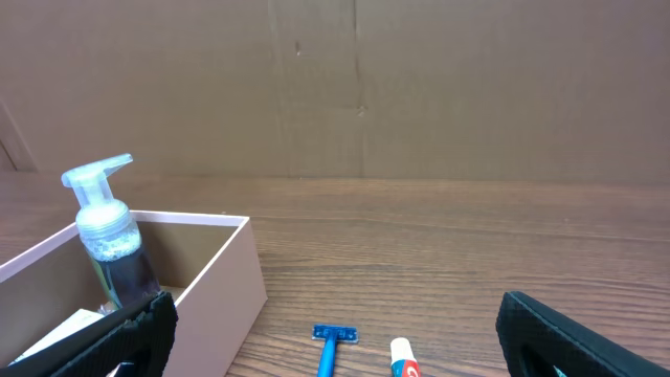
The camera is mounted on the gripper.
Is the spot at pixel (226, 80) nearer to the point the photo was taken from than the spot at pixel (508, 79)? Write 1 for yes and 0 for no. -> 0
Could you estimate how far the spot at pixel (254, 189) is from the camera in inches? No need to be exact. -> Depth: 26 inches.
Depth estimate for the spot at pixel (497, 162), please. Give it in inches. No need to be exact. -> Looks like 23 inches.
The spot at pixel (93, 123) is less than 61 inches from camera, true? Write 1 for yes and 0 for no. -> 1
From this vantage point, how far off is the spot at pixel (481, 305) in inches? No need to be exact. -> 13 inches.
